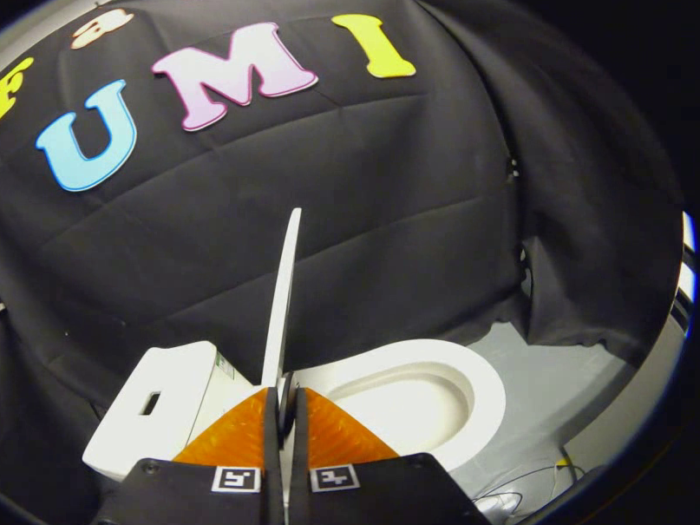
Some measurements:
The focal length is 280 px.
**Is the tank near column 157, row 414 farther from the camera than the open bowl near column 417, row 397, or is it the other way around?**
The open bowl.

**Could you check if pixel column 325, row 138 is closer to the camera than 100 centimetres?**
Yes.

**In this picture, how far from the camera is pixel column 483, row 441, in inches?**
12.5 inches.

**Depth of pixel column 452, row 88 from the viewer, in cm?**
71.0 centimetres.

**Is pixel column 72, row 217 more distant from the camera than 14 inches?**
Yes.

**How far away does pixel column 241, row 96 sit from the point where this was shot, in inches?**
21.8 inches.

